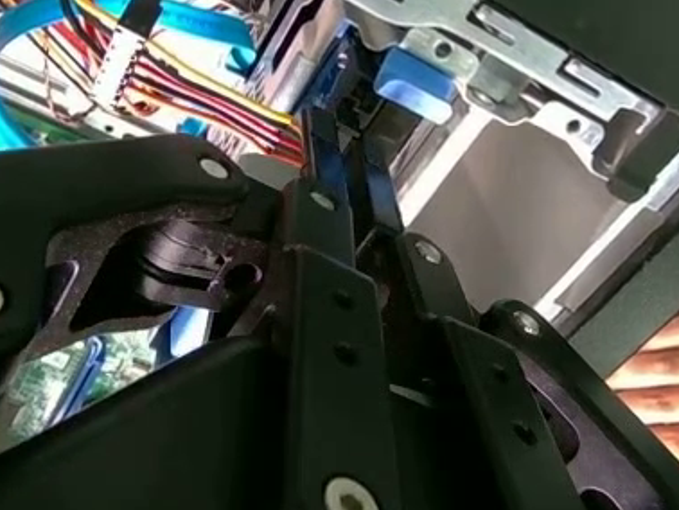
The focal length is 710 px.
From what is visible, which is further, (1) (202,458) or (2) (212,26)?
(2) (212,26)

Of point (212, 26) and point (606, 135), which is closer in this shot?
point (606, 135)

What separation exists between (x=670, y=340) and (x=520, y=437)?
1.193 feet

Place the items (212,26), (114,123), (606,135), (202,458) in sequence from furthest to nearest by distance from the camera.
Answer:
(114,123) > (212,26) > (606,135) > (202,458)

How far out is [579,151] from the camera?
0.17 metres

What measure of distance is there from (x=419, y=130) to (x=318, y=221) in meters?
0.06

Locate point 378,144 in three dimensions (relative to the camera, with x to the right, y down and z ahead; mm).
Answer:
(9, -25, 160)

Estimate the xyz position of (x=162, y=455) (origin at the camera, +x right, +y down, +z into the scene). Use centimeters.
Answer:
(-1.7, 2.0, 7.0)

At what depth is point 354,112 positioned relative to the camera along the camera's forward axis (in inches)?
6.28

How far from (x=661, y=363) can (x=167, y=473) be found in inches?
15.52

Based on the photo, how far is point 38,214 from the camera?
0.265 ft

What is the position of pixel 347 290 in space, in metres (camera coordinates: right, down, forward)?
(0.001, 0.005, 0.095)

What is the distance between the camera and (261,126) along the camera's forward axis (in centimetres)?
15.2

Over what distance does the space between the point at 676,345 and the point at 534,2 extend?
33.8 cm

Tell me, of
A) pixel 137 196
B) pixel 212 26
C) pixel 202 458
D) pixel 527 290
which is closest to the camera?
pixel 202 458

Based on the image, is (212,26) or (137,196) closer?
(137,196)

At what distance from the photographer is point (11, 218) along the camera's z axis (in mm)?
78

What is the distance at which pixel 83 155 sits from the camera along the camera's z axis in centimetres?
9.4

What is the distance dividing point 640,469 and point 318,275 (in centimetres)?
5.1

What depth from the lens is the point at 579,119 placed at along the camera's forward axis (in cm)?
15.9

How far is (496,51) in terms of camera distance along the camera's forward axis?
13.8cm

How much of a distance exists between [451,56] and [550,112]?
2.7 cm

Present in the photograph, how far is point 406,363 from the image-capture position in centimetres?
10.7
